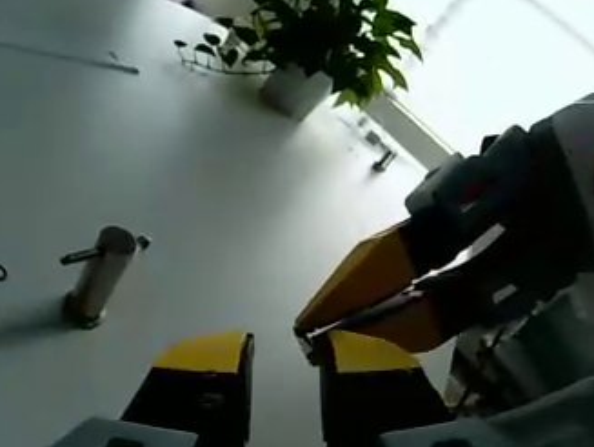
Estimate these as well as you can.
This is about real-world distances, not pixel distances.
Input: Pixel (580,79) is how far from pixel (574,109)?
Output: about 254.8cm
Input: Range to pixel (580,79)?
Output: about 183.5cm
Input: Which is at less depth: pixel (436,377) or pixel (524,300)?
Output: pixel (524,300)
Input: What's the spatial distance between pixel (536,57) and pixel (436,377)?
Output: about 238.8cm
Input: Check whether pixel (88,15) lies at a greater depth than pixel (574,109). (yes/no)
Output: yes
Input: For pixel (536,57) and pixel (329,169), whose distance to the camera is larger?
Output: pixel (536,57)
